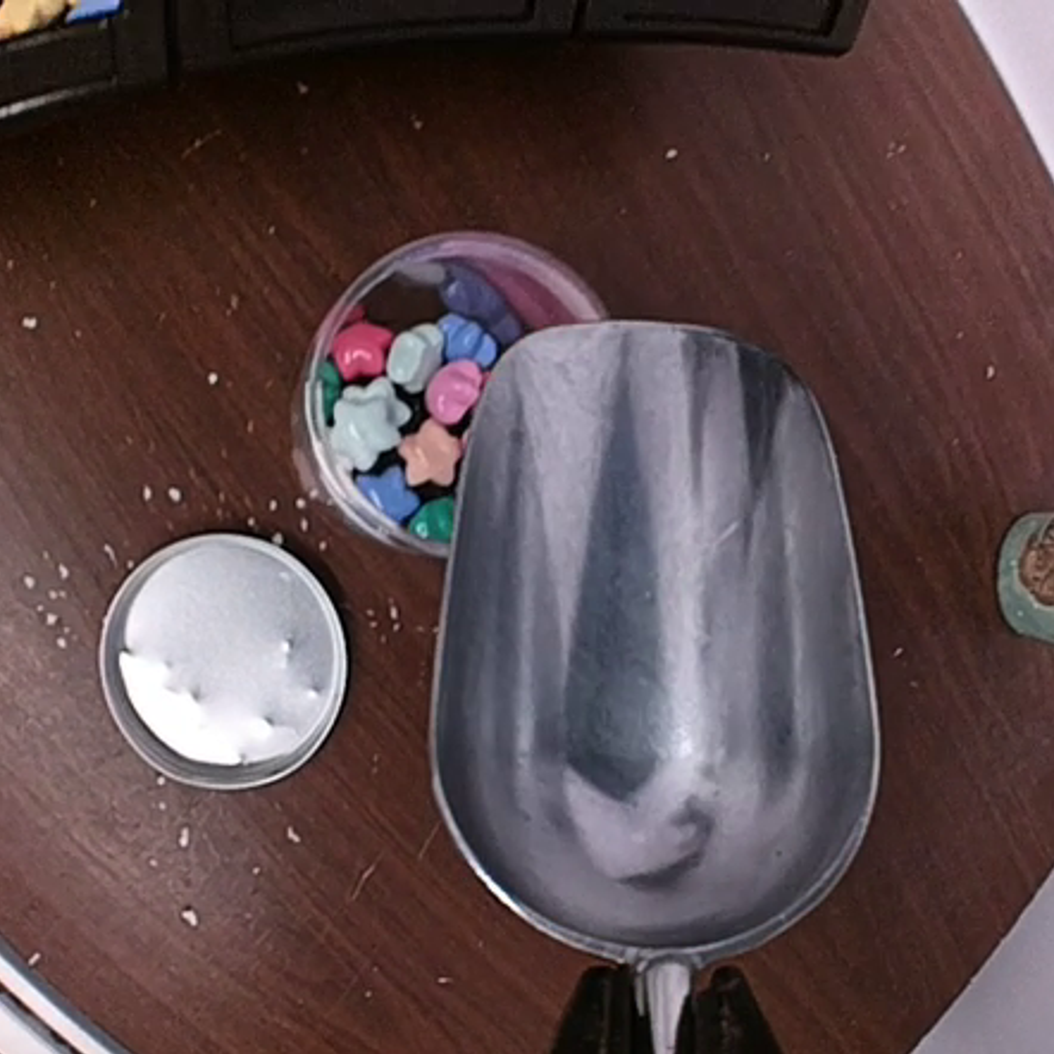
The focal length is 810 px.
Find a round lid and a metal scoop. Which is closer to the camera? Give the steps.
Round lid: pixel (222, 649), depth ≈ 25.1 cm
Metal scoop: pixel (656, 721), depth ≈ 10.3 cm
Depths: 10.3 < 25.1
Closer to the camera: metal scoop
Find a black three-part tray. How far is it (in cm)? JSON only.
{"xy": [36, 72], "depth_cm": 14.4}
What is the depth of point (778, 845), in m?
0.096
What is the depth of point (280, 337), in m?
0.256
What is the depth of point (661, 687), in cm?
10.5
